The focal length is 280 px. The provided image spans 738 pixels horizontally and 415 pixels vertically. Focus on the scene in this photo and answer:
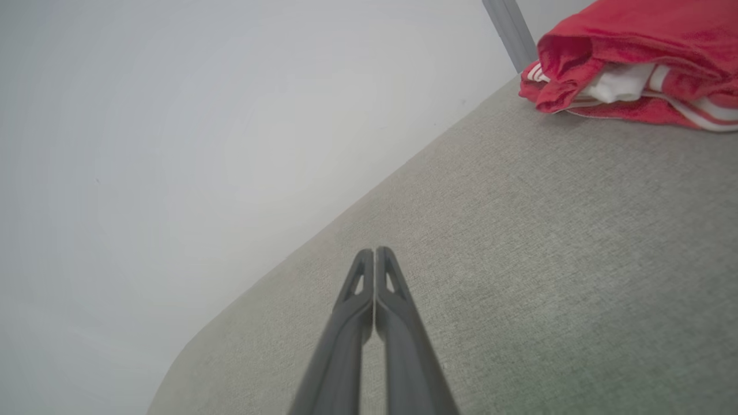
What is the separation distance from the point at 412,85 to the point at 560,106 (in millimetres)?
327

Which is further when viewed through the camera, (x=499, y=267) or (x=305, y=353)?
(x=305, y=353)

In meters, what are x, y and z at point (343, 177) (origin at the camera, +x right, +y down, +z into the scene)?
(-0.048, -0.057, 0.548)

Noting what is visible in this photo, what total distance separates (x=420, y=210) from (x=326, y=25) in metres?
0.348

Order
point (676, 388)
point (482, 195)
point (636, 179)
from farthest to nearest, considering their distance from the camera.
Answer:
point (482, 195) → point (636, 179) → point (676, 388)

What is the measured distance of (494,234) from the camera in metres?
0.208

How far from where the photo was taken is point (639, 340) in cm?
12.2

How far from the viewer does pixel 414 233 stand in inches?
10.64

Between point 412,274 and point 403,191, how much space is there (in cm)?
13.1

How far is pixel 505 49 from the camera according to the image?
499mm

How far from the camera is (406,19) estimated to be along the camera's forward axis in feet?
1.514

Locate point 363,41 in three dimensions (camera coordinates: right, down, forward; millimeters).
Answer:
(-8, -272, 462)

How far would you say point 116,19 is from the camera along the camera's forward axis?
383 mm

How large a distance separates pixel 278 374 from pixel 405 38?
512 millimetres

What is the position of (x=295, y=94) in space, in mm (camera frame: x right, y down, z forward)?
(-123, -190, 476)

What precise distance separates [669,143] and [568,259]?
0.317 ft

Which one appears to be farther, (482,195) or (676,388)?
(482,195)

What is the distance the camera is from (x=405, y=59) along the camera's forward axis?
48.5cm

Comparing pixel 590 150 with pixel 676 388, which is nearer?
pixel 676 388

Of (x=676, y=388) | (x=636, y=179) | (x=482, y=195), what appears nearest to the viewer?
(x=676, y=388)

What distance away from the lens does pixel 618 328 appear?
0.424 ft

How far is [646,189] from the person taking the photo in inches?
6.20

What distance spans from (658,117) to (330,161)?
44.1cm
